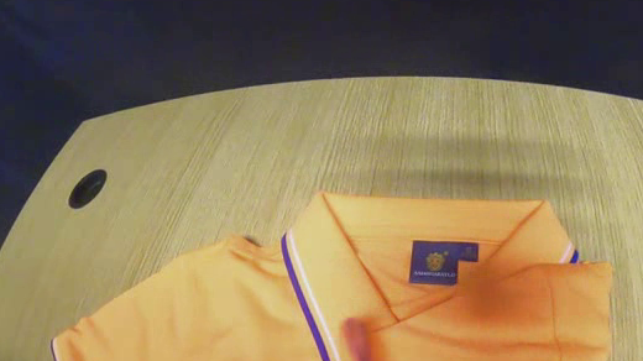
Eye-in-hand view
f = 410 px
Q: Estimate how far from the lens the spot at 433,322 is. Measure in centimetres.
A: It's about 18.5 centimetres away.
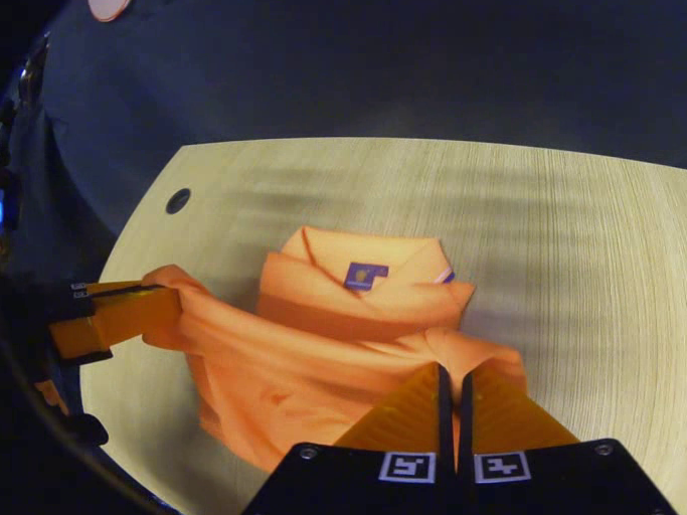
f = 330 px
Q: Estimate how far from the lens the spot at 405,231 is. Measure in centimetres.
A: It's about 31.7 centimetres away.
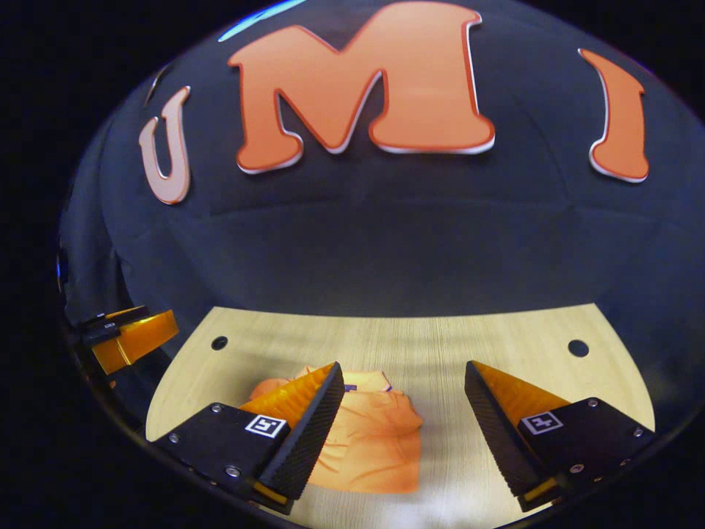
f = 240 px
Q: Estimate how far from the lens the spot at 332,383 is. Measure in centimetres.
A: It's about 12.0 centimetres away.
